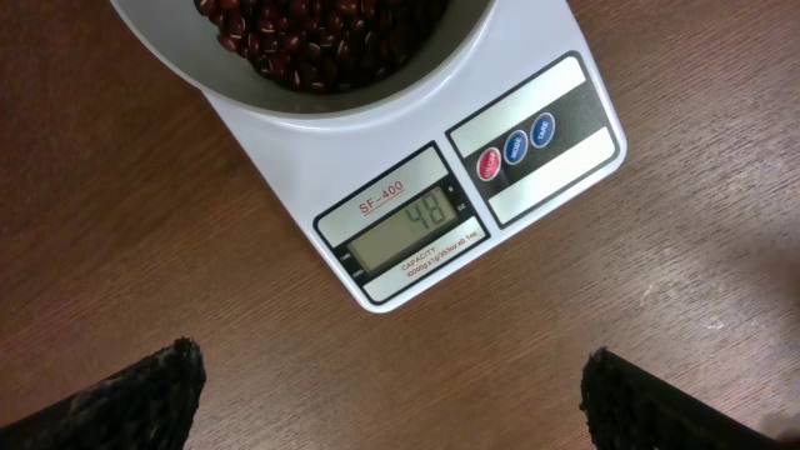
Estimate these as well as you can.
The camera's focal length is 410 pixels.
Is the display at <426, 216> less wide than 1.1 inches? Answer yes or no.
yes
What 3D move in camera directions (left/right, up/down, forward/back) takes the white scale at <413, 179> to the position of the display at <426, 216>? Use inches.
right 0.3 inches, then down 0.7 inches, then forward 0.2 inches
